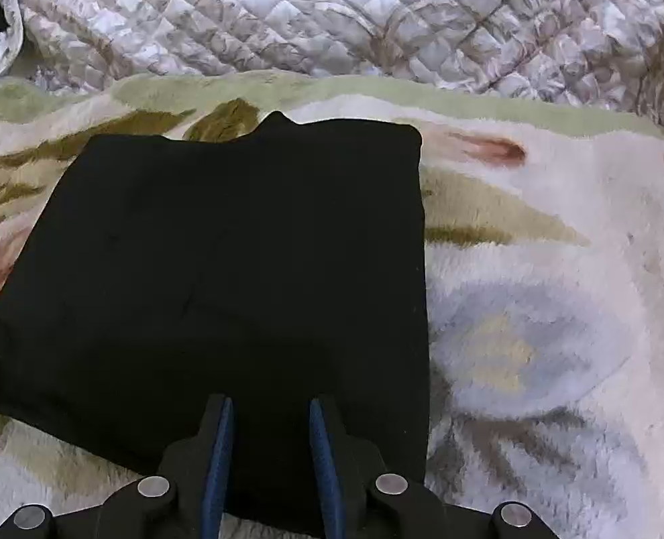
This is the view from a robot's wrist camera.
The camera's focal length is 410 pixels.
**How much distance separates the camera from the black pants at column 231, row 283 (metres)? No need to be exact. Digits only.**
0.15

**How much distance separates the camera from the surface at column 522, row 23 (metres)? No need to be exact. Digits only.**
0.30

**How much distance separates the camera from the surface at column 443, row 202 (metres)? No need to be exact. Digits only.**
0.21

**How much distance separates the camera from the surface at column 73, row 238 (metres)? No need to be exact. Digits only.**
0.17

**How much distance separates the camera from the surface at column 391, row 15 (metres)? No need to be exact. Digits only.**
0.32

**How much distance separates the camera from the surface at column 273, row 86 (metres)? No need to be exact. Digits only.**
0.33

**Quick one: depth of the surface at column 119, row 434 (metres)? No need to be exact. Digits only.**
0.12

